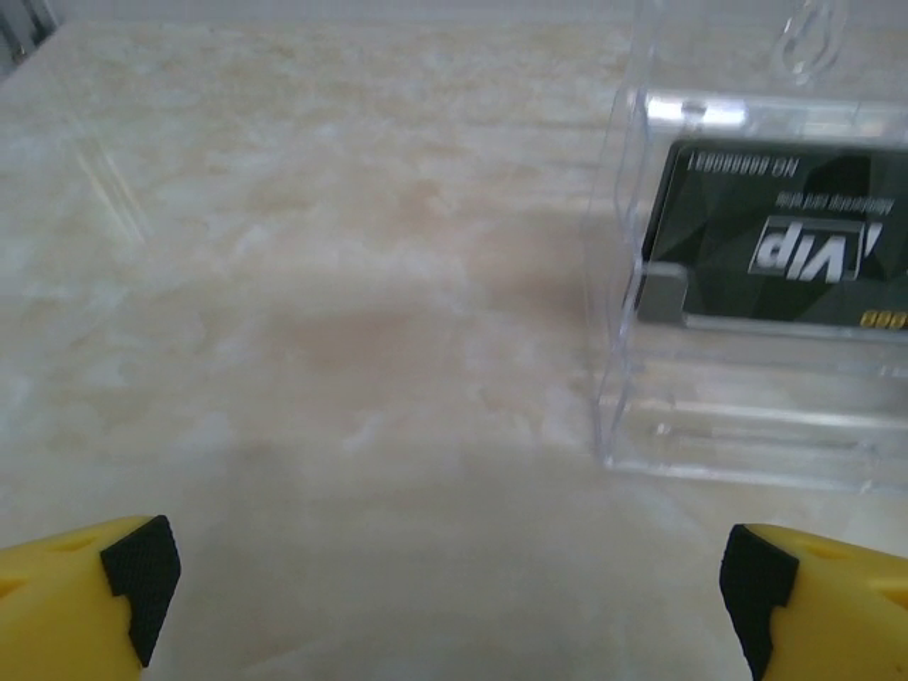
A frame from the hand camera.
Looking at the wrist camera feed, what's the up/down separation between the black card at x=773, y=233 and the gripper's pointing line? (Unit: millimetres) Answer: Up: 34 millimeters
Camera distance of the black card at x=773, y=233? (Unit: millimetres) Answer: 148 millimeters
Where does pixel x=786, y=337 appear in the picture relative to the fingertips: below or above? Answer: Above
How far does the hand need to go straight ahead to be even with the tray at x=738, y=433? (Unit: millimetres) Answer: 74 millimeters
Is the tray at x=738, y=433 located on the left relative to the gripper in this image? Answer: No
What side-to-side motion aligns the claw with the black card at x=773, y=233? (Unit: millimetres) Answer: Right: 87 millimeters
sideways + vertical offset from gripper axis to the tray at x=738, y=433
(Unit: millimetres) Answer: Right: 90 millimeters and down: 28 millimeters
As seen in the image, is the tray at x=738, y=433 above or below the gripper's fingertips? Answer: Above
